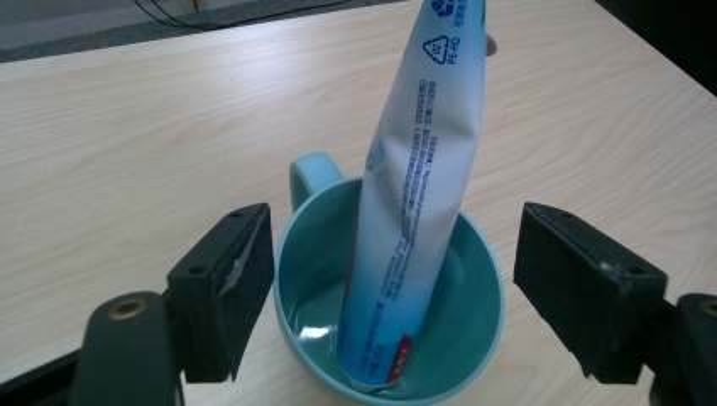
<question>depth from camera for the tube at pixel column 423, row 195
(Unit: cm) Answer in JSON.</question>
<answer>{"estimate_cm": 11.6}</answer>
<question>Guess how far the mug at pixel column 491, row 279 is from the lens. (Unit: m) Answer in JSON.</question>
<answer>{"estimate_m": 0.144}</answer>
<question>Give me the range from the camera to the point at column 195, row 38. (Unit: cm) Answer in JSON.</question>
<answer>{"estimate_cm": 32.3}</answer>
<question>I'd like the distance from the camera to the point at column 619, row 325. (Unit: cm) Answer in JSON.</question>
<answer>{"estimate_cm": 6.8}</answer>
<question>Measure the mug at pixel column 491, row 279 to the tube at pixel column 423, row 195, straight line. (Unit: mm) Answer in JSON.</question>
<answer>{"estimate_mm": 53}</answer>
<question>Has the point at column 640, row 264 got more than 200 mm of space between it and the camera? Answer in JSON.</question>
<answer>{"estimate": false}</answer>
